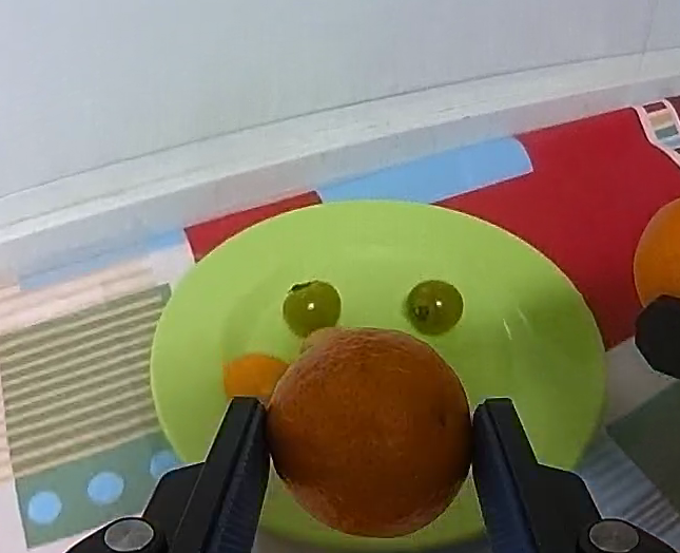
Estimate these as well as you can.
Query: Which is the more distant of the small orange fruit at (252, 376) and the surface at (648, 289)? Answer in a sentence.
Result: The small orange fruit at (252, 376), it's more distant.
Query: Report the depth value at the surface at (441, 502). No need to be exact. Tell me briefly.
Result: Roughly 11 cm.
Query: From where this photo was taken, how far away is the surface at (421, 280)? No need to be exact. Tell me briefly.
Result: Depth: 35 cm.
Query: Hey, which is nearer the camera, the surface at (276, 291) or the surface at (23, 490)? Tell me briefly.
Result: Should be the surface at (23, 490).
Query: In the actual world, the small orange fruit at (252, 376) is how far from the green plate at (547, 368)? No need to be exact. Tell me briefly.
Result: Somewhere around 14 cm.
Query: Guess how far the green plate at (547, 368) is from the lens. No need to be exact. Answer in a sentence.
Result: It's 30 cm away.
